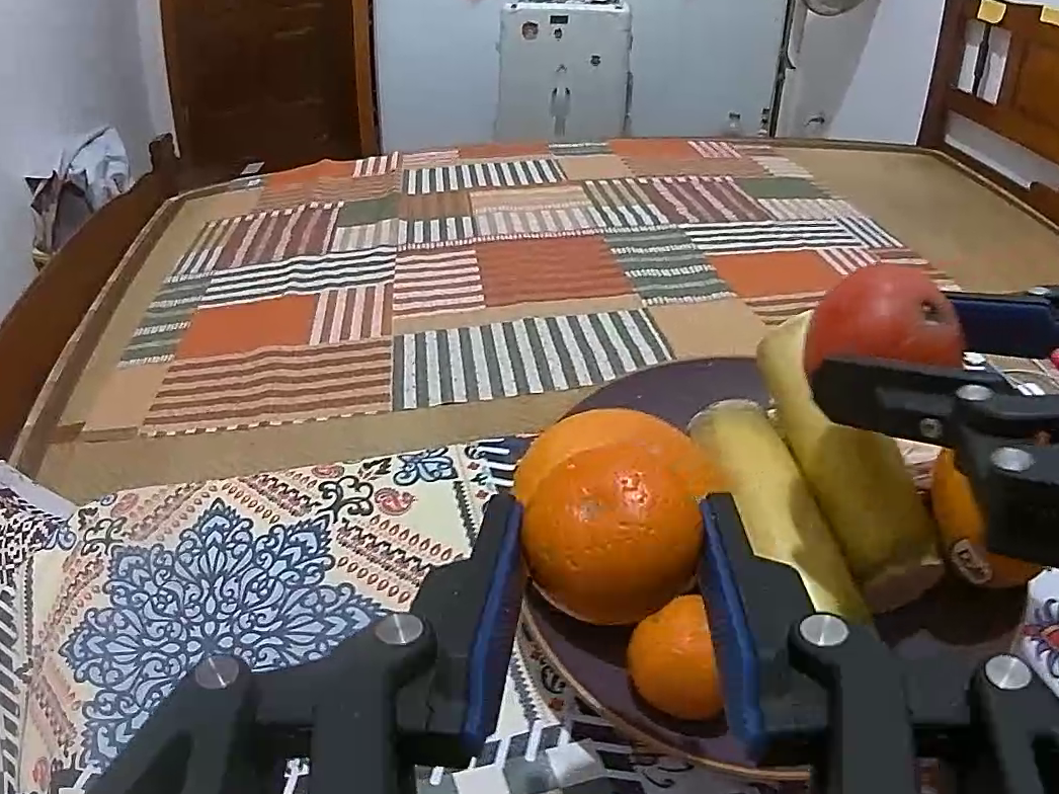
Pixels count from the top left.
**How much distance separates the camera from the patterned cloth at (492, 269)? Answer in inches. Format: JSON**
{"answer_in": 30.7}

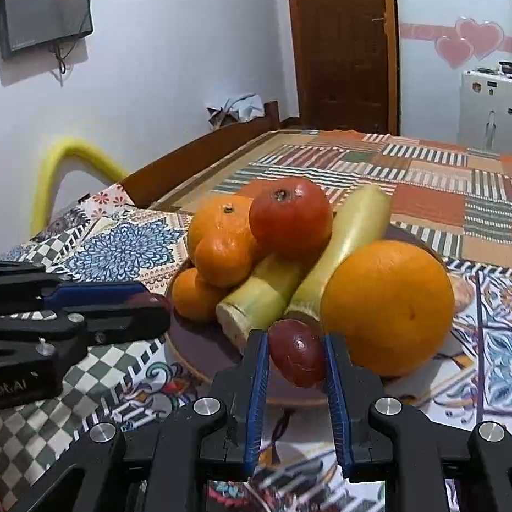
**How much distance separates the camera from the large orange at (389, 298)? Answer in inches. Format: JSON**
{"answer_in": 5.3}

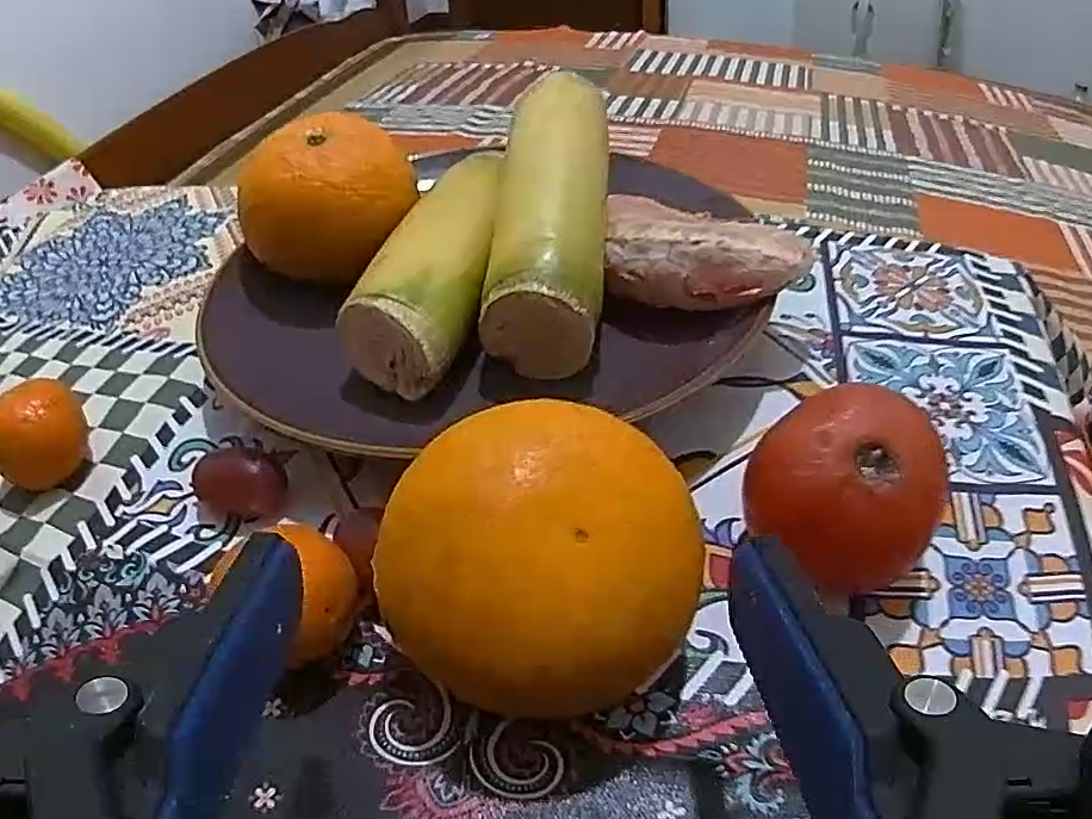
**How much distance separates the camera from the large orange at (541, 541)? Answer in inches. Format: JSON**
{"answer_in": 4.8}

